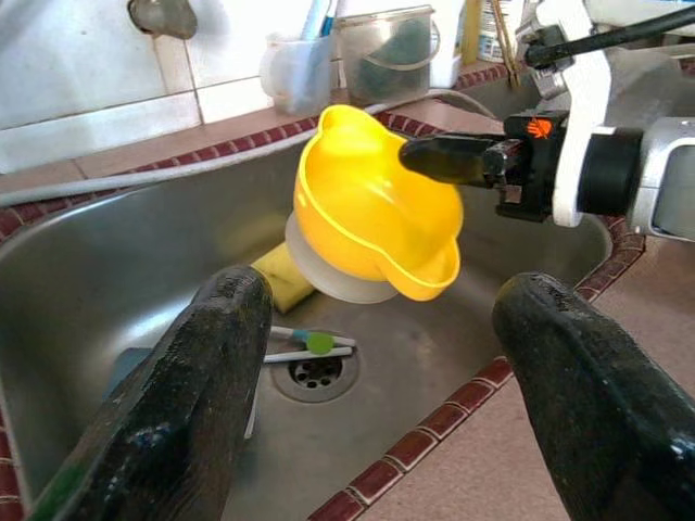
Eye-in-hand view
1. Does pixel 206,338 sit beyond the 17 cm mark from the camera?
no
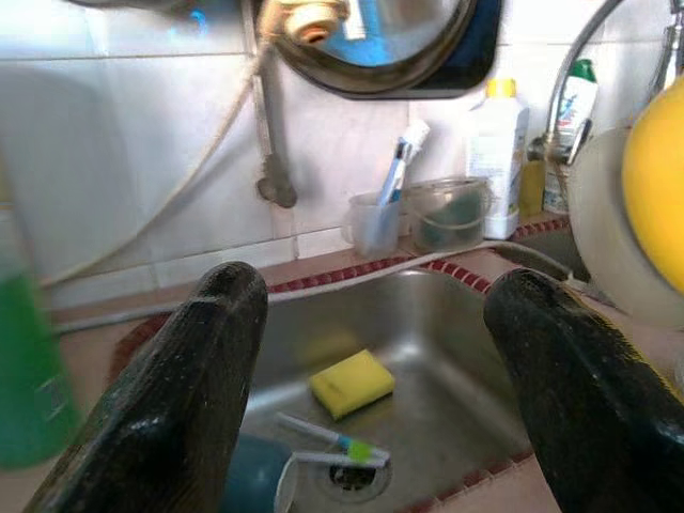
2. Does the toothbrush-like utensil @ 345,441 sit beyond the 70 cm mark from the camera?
no
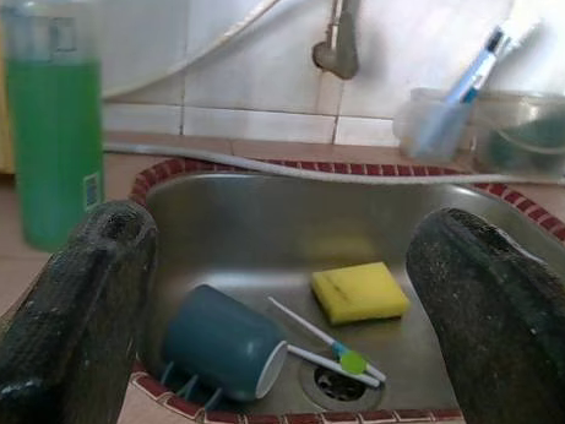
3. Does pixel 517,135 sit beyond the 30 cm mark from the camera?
yes
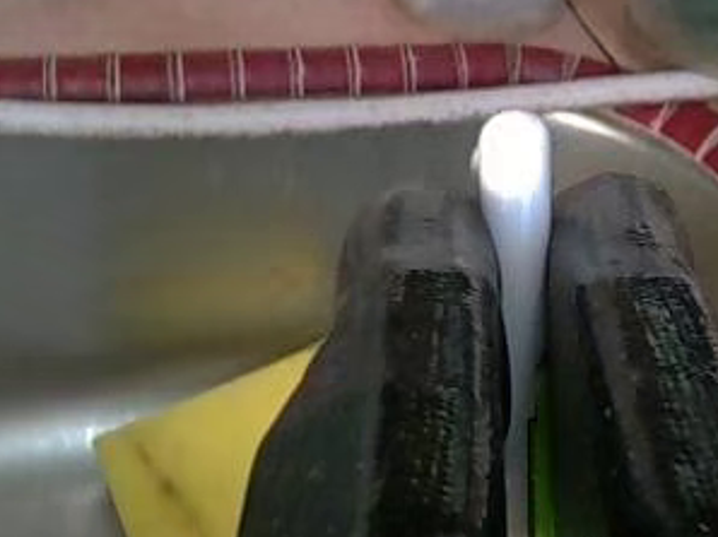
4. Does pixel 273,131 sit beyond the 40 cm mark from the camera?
no
